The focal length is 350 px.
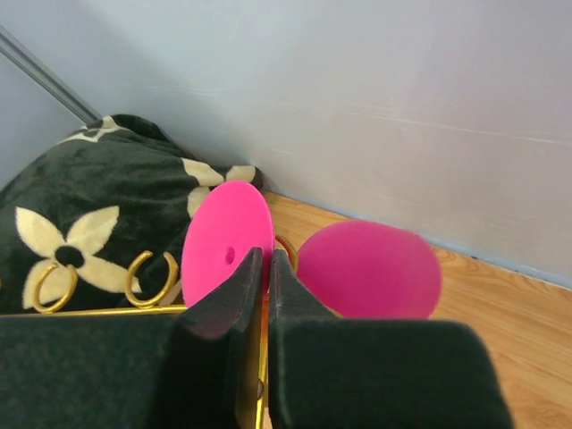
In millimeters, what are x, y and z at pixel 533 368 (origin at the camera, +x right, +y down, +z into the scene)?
(273, 171, 377)

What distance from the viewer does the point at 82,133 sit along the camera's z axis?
56.7cm

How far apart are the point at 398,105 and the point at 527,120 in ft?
0.311

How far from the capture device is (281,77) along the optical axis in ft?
1.118

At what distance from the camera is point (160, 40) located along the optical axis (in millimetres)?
387

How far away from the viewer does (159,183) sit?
47.2cm

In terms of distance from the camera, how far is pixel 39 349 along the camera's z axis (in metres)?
0.031

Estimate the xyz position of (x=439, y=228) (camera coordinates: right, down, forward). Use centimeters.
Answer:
(20.1, 2.1, 44.7)

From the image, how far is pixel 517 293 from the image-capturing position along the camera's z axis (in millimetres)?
415

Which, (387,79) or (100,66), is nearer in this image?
(387,79)

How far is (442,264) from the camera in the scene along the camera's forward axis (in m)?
0.465

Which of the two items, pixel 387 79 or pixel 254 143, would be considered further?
pixel 254 143

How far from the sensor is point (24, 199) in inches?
17.94

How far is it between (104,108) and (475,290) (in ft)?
2.386

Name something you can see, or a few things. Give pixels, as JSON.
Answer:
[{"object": "bowl", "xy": [371, 269]}]

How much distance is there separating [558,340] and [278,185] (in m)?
0.423

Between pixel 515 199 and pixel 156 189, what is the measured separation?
0.416m

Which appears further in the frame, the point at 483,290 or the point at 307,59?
the point at 483,290
